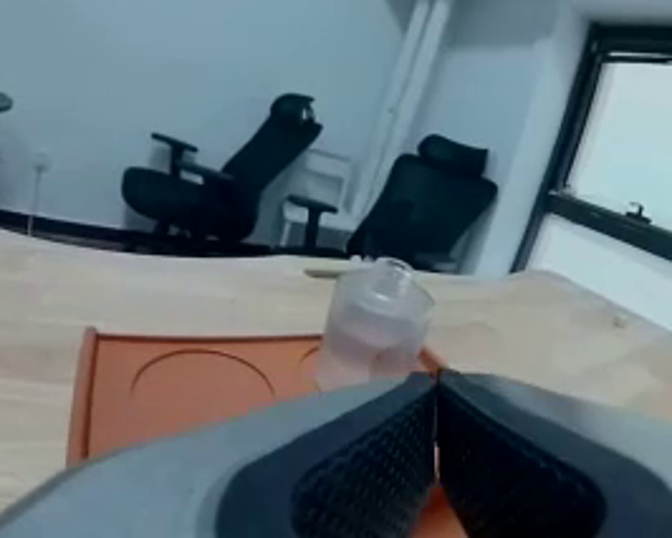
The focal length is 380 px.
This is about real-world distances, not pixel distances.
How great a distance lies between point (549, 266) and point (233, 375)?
171.7 cm

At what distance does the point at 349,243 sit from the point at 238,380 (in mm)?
1462

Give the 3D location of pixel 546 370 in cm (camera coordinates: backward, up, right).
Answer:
(-47.4, -14.9, 27.8)

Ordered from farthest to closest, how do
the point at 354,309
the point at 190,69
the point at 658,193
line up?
1. the point at 190,69
2. the point at 658,193
3. the point at 354,309

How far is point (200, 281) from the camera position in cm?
49.3

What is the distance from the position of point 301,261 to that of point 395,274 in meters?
0.416

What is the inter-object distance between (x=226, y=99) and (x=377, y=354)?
6.429 ft

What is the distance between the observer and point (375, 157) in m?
1.999

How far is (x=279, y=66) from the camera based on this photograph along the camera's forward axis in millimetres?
1875

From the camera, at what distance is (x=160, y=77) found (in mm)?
1693

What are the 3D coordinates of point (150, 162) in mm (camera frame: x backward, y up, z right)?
(-1868, 501, -960)

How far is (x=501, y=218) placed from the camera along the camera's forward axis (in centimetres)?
154.5

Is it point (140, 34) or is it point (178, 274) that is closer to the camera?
point (178, 274)

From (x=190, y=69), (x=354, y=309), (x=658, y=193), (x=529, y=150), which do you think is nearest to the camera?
(x=354, y=309)

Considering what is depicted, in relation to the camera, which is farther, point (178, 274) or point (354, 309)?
point (178, 274)

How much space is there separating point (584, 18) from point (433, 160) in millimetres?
998

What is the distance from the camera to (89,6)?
1.407m

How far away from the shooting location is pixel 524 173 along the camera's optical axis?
4.871ft

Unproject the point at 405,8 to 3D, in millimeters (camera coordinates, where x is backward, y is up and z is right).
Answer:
(-1951, 1577, 373)

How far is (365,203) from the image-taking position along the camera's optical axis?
210.7 cm

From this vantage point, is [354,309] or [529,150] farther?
[529,150]

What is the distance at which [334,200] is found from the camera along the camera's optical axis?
2.334 metres

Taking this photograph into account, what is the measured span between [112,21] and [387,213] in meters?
1.578
